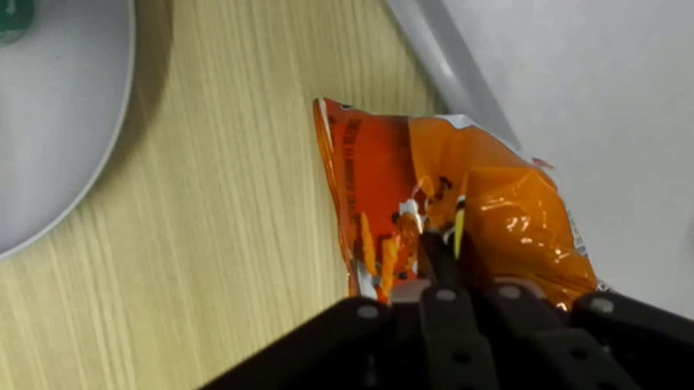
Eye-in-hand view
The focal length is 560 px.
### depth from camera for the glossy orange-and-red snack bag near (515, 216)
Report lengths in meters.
0.154 m

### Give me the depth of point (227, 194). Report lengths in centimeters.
27.3 cm

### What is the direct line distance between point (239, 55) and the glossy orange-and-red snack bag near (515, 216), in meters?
0.151 m

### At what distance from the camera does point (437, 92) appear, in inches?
10.1 in

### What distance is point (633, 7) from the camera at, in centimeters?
24.0 cm

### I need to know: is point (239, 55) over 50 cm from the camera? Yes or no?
no

